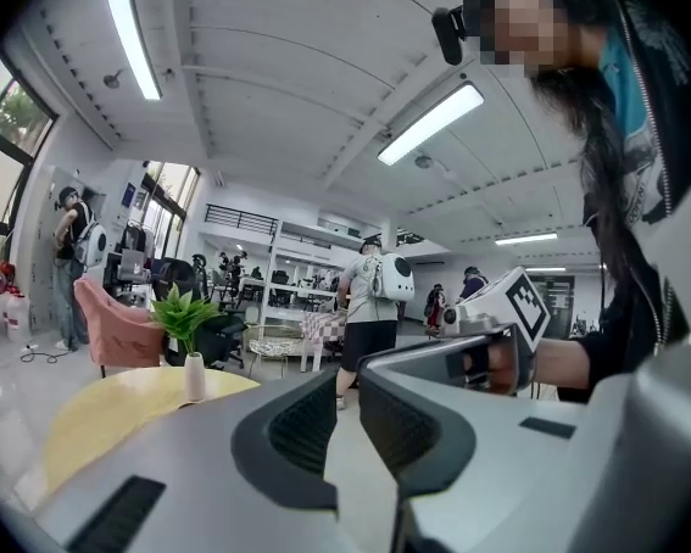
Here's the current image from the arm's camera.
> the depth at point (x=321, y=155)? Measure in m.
2.355 meters
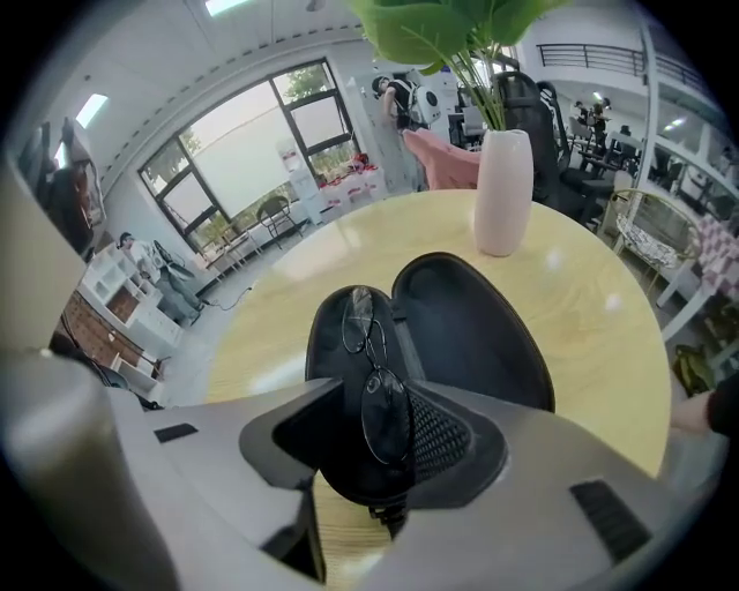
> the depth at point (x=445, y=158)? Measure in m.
0.904 meters
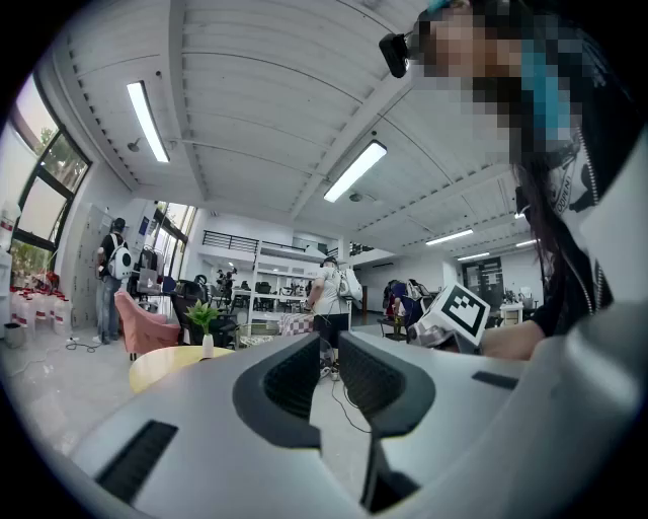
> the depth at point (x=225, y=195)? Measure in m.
2.722 meters
